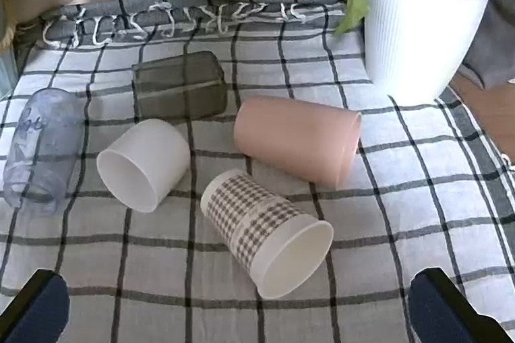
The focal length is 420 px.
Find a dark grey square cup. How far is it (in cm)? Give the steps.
Pixel: (178, 90)
Edges: (133, 96), (225, 80)
Size in pixels = sqrt((225 - 133)^2 + (96 - 80)^2) = 93 px
Actual size: about 9.4 cm
Distance from the camera = focal length * actual size / size in pixels = 420 * 9.4 / 93 = 42.5 cm
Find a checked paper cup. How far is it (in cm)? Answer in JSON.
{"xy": [266, 232], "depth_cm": 28.3}
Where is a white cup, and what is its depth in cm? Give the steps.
Pixel: (144, 165)
Edges: (119, 136), (172, 189)
Size in pixels = sqrt((172 - 119)^2 + (189 - 136)^2) = 75 px
Actual size: about 6.3 cm
Distance from the camera = focal length * actual size / size in pixels = 420 * 6.3 / 75 = 35.3 cm
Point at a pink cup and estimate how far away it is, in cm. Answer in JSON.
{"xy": [295, 137], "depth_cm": 35.3}
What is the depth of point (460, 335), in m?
0.08
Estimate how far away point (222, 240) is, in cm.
34.8
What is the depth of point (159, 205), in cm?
37.3
